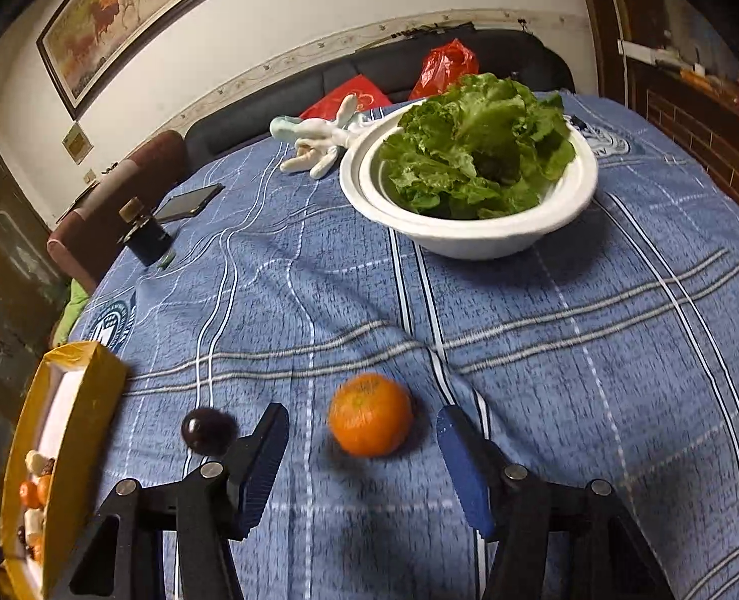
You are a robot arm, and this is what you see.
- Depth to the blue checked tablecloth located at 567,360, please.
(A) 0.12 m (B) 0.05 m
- A
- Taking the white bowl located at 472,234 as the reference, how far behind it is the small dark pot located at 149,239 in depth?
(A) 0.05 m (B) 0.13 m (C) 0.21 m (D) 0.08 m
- C
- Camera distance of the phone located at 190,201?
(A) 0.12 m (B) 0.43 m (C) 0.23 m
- B
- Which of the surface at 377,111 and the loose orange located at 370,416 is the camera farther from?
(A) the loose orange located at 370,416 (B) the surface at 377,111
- B
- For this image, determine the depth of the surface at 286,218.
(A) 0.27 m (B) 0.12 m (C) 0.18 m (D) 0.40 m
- A
